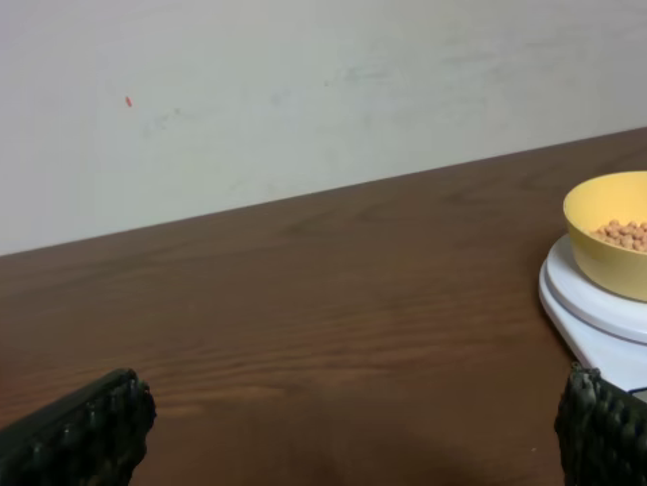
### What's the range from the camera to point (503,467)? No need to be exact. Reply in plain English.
Close to 24 cm.

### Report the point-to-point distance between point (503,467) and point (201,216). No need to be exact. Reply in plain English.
Around 51 cm.

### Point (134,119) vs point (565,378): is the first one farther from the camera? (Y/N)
Y

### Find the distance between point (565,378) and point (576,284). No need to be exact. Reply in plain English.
7 cm or so.

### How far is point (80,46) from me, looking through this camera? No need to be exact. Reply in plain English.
Maybe 53 cm.

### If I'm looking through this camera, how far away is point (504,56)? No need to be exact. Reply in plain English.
It's 55 cm away.

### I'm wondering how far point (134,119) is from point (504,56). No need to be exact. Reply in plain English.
They're about 48 cm apart.

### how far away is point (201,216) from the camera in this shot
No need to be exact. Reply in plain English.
That's 63 cm.

